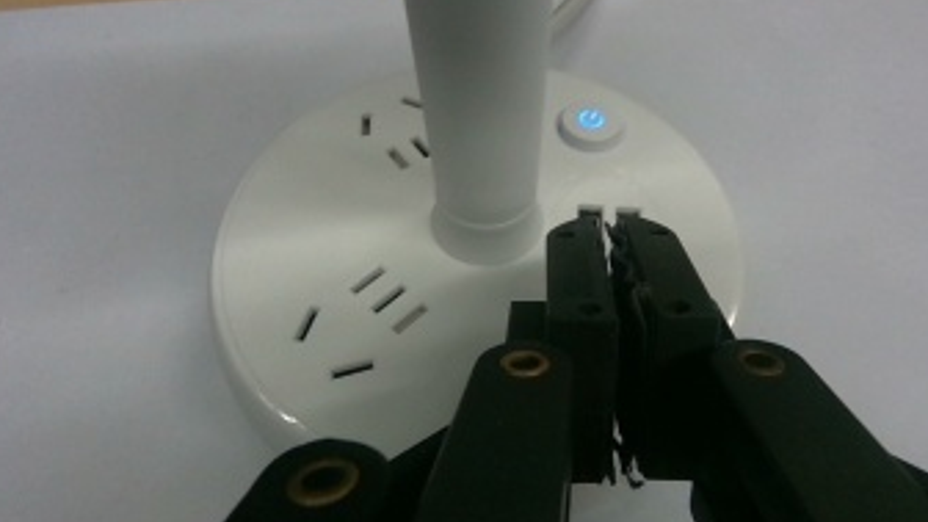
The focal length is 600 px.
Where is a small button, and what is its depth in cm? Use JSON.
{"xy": [586, 122], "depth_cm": 14.8}
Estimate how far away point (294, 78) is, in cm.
19.8
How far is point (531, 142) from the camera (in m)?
0.107
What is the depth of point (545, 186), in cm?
13.7
